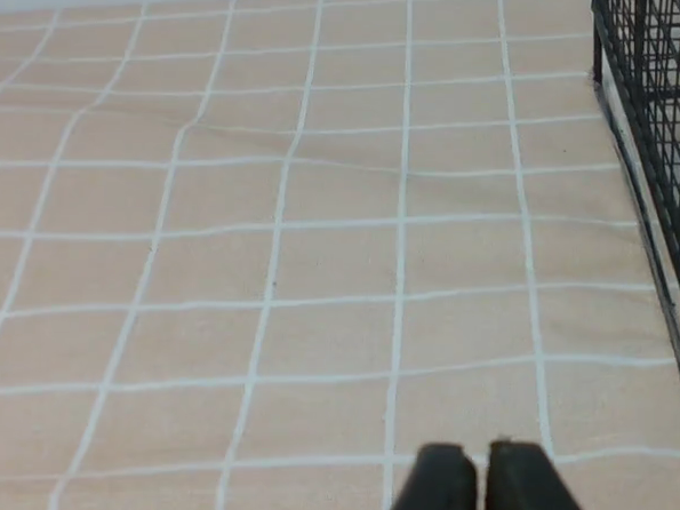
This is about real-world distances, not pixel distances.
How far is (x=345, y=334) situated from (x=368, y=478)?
65 mm

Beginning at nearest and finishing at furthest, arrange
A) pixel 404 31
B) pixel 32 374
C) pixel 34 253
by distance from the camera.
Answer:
pixel 32 374
pixel 34 253
pixel 404 31

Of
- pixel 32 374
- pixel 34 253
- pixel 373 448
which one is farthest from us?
pixel 34 253

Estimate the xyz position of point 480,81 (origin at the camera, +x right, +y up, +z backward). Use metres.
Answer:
(0.067, 0.083, -0.489)

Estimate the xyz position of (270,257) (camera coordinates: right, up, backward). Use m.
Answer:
(-0.026, -0.001, -0.398)

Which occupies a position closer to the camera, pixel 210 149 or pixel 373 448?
pixel 373 448

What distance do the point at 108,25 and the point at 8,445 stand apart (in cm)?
29.9

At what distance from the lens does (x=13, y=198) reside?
45.1cm

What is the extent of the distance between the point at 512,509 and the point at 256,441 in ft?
0.775

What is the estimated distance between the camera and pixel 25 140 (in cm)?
48.5

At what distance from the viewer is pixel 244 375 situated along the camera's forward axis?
0.350 metres

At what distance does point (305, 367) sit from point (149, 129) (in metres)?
0.178

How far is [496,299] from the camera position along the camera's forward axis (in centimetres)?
36.4

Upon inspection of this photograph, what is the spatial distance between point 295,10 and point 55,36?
0.416ft

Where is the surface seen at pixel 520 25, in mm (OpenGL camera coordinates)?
(94, 119, -531)

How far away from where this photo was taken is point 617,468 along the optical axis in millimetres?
299

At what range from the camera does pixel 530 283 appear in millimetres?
369

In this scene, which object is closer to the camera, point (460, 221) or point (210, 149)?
point (460, 221)

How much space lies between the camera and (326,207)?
0.419 m

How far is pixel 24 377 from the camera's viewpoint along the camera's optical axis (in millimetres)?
363

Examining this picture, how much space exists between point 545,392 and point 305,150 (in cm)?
17.9

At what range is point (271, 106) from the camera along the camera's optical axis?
1.617ft
